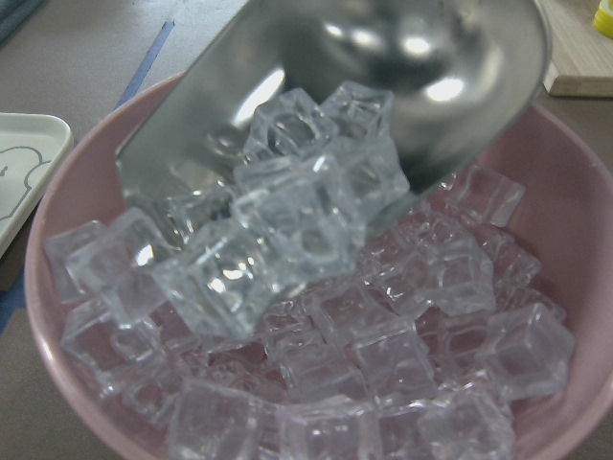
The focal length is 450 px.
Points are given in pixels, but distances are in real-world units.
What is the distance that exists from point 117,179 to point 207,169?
0.142 ft

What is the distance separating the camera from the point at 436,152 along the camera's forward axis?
0.511 ft

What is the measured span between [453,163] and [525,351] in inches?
2.57

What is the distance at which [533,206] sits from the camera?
0.628 feet

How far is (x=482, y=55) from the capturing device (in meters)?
0.153

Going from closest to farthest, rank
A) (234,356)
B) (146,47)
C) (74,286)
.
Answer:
1. (74,286)
2. (234,356)
3. (146,47)

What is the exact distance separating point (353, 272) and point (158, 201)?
8.9cm

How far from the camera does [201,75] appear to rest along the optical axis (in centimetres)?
17.1

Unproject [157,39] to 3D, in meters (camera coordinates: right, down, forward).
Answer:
(-0.142, -0.183, 0.422)

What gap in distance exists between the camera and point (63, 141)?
0.317 metres

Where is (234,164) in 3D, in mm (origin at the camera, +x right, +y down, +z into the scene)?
(-28, -26, 172)

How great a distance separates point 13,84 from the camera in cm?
37.7

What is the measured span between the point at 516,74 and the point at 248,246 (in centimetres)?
11.0

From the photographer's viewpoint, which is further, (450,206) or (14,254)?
(14,254)

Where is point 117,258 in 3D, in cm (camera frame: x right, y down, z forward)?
(-6.1, 0.8, 14.3)

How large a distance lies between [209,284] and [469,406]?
8.3cm

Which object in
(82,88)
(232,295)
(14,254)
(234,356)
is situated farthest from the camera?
(82,88)

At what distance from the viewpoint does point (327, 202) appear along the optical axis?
0.102 meters

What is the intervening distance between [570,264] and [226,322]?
136mm

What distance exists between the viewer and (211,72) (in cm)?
17.1

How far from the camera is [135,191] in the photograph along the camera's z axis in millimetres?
168

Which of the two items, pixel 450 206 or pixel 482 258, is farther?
pixel 450 206

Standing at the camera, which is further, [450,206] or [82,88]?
[82,88]
